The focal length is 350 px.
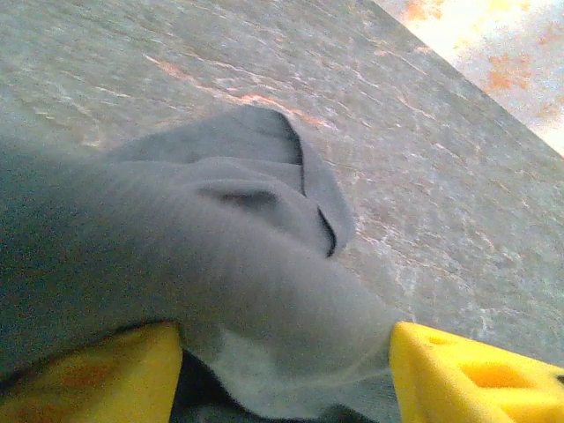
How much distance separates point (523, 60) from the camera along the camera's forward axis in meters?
0.419

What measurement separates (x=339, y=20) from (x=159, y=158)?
0.297m

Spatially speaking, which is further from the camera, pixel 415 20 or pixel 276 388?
pixel 415 20

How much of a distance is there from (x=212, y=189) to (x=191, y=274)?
0.395 feet

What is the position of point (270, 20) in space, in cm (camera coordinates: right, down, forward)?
(-1.6, -20.9, 38.1)

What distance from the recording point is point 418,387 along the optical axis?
2.97 inches

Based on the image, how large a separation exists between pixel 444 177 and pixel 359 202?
4.69 inches

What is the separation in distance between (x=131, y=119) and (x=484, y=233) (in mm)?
354

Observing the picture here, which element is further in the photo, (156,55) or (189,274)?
(156,55)

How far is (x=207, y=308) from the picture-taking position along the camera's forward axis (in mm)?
83

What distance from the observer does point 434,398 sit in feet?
0.224

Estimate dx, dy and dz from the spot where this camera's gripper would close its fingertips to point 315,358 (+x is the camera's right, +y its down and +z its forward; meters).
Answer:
(0.008, 0.006, 0.001)

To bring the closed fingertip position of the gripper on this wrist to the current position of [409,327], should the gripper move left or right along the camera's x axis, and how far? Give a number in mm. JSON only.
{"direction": "right", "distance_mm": 30}

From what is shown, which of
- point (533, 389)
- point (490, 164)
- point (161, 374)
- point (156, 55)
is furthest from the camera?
point (490, 164)

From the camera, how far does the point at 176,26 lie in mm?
332

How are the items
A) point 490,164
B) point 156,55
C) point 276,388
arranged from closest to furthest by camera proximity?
point 276,388 → point 156,55 → point 490,164

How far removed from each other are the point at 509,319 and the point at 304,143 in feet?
0.832

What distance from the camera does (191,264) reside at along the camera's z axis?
0.079 m

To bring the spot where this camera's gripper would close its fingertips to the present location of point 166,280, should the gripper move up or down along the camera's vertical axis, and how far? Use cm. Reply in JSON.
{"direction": "up", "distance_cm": 1.9}

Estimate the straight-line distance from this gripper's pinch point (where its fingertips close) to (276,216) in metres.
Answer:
0.123

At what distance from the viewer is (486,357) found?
7.1 cm

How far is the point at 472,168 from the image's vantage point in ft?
1.287

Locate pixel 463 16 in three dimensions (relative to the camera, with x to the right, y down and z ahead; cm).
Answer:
(22.1, -23.8, 42.3)

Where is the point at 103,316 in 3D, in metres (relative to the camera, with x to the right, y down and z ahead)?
(-0.039, 0.023, 0.073)

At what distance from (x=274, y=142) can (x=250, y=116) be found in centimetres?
3.3

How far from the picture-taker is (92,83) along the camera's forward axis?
0.278m
